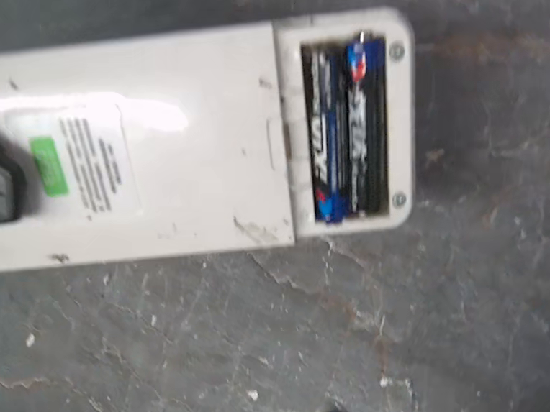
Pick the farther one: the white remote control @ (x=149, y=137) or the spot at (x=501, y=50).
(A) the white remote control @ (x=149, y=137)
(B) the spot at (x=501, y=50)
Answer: B
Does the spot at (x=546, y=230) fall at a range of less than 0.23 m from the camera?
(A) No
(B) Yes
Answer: B
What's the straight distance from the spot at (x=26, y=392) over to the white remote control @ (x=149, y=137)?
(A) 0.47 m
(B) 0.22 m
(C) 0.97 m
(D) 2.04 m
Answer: B
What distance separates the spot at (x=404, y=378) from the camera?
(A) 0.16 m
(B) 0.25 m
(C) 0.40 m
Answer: A
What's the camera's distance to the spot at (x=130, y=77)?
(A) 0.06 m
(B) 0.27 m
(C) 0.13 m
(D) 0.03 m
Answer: C
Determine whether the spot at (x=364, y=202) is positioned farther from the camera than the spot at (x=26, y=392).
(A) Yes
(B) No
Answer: B
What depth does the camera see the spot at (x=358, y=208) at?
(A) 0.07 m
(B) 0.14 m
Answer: B
